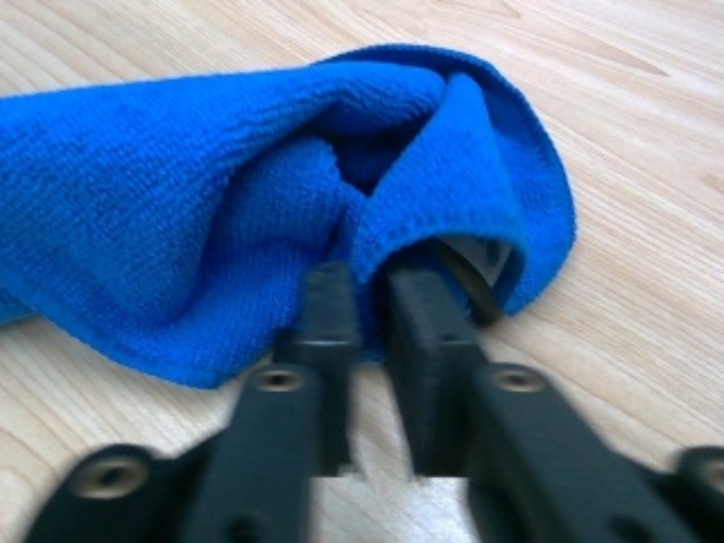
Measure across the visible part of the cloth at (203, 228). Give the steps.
Real size ≈ 7.3 cm
Opposite edges: (185, 78), (222, 381)
Size in pixels = √((222 − 185)² + (381 − 78)²) = 305 px
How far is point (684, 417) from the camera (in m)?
0.130
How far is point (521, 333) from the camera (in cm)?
14.4
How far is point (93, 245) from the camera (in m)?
0.094
